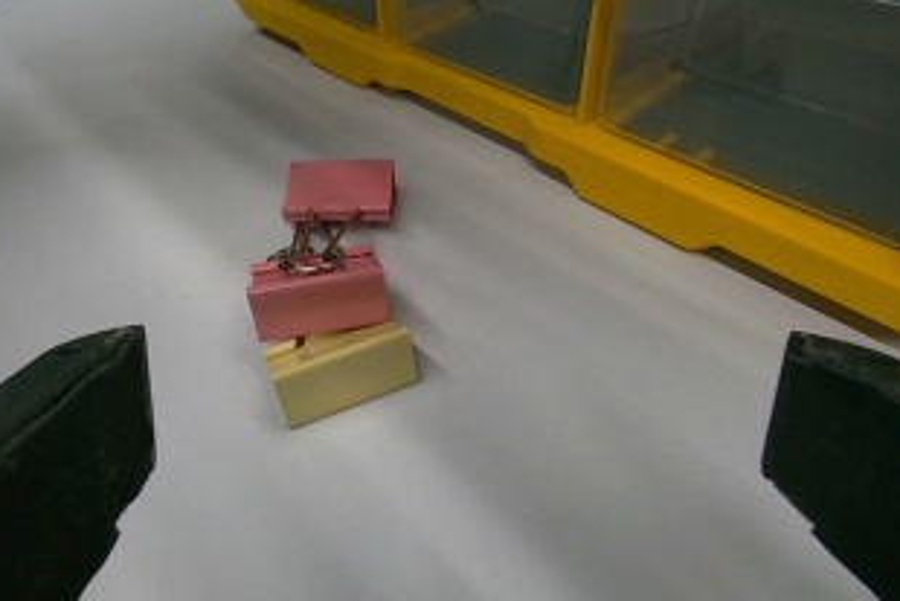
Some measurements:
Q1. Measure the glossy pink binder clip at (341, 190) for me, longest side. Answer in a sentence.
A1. The overall length of the glossy pink binder clip at (341, 190) works out to 41 mm.

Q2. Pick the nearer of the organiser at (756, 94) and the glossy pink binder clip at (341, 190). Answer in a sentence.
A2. Comparing the organiser at (756, 94) and the glossy pink binder clip at (341, 190), the smaller distance from the camera belongs to the organiser.

